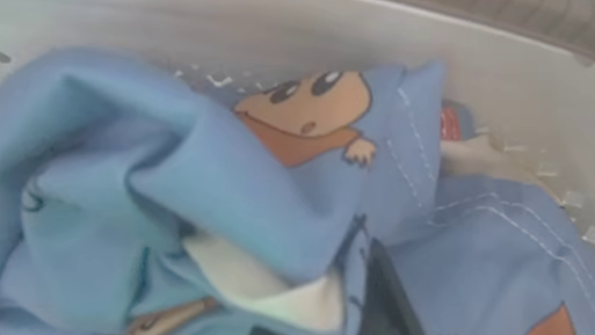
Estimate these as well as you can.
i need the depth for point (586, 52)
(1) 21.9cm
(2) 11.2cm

2

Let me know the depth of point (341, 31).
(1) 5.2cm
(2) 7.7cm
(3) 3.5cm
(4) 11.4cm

4

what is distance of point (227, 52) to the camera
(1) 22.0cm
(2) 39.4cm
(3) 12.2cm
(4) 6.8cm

3

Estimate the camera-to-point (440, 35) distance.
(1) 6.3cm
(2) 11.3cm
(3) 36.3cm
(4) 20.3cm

2

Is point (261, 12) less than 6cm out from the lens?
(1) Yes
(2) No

2

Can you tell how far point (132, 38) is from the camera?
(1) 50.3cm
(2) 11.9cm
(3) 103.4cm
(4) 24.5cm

2

